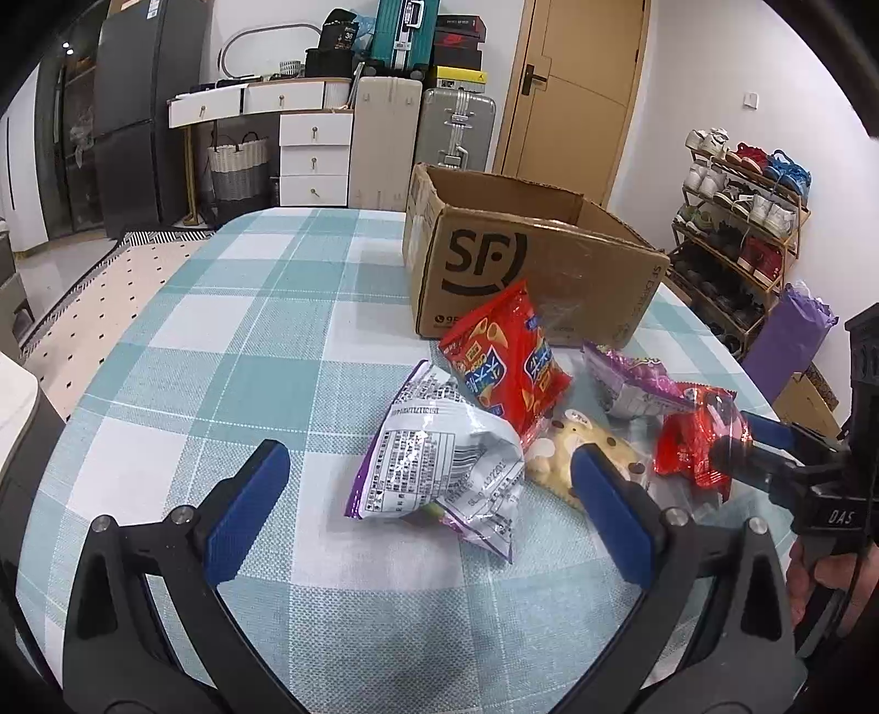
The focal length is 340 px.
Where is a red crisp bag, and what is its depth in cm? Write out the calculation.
Location: (506, 362)
Edges: (472, 392), (546, 342)
Apparent span = √((546 - 472)² + (392 - 342)²) = 89 px
Physical span ≈ 6.2 cm
Distance from the camera = focal length × physical span / apparent span = 340 × 6.2 / 89 = 23.7 cm
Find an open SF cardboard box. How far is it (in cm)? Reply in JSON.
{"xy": [539, 269], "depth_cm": 24.5}
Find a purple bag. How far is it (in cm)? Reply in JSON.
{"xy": [627, 378], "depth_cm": 20.0}
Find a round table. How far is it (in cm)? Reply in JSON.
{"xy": [219, 341], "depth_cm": 24.2}
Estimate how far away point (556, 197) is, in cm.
37.5
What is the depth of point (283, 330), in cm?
26.7
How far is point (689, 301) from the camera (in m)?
1.440
